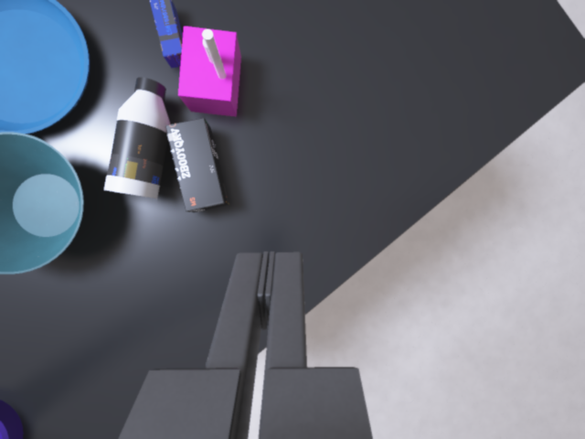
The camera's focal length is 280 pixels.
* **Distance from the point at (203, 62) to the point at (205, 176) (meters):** 0.12
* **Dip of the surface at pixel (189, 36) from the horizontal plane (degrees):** 0
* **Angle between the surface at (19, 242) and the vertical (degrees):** 37
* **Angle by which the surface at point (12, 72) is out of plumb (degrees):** 90
